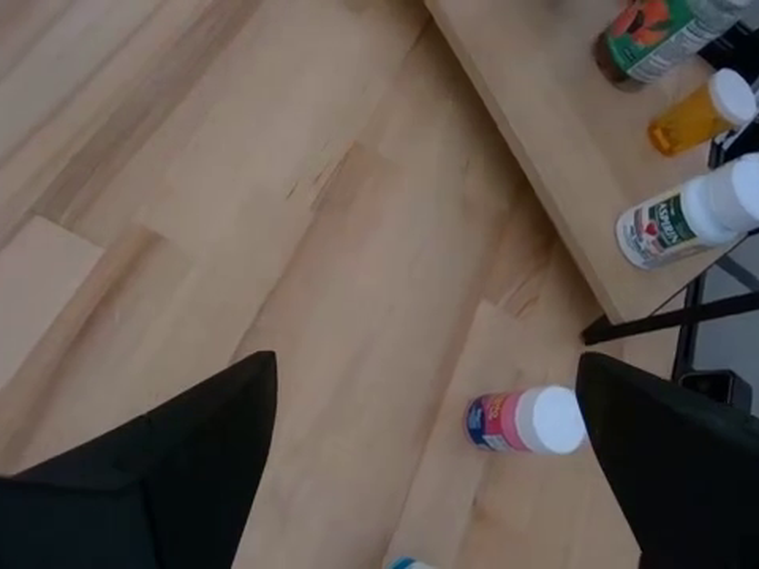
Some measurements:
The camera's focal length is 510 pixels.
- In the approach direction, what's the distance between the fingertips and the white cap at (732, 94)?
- 12.8 inches or so.
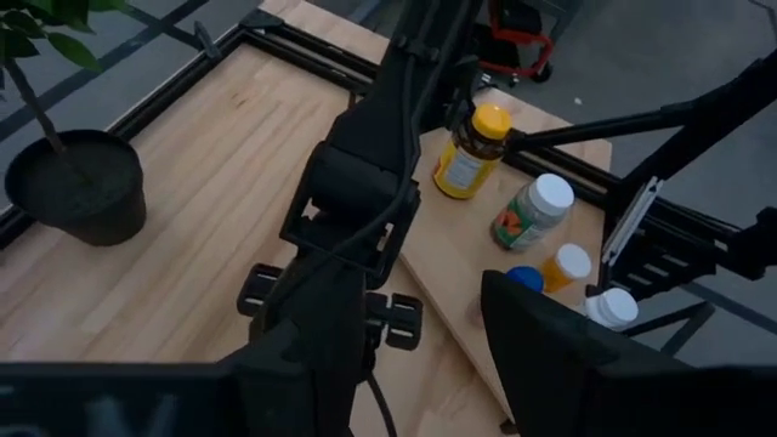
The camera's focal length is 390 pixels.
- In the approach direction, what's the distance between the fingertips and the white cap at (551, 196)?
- 13.7 inches or so.
